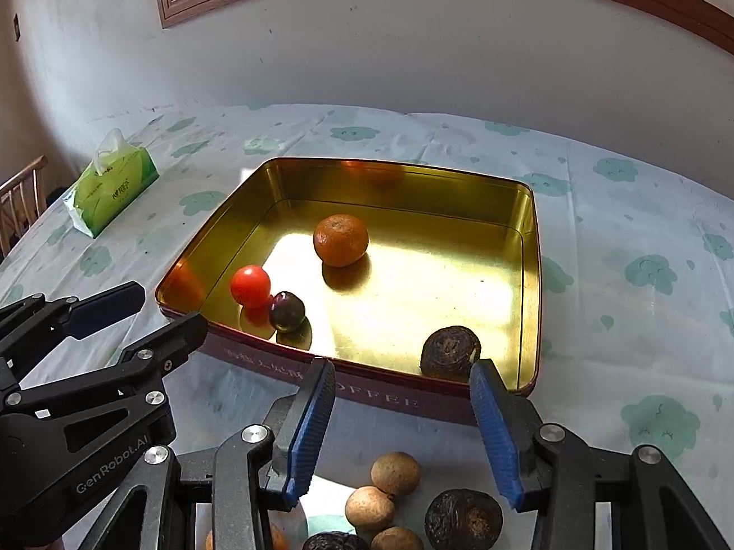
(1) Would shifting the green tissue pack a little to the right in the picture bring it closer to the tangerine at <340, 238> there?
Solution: yes
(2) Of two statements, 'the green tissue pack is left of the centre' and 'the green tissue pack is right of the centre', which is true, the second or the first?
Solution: the first
